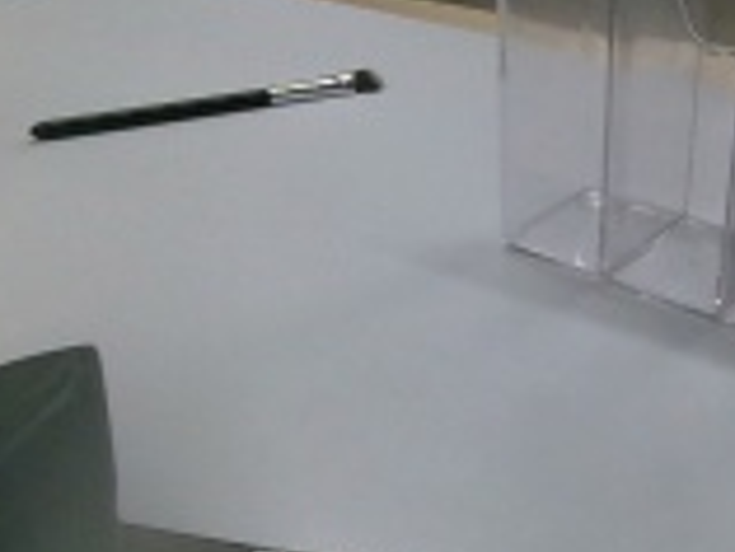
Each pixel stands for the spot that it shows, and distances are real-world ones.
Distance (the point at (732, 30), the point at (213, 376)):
191 mm.
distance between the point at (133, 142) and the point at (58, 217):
69 mm.
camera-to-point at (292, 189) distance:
404 mm.
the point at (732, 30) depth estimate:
310 mm.
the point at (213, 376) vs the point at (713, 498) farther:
The point at (213, 376).
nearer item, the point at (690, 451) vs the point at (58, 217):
The point at (690, 451).
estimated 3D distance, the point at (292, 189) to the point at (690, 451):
204 mm.
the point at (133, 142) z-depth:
453 mm.
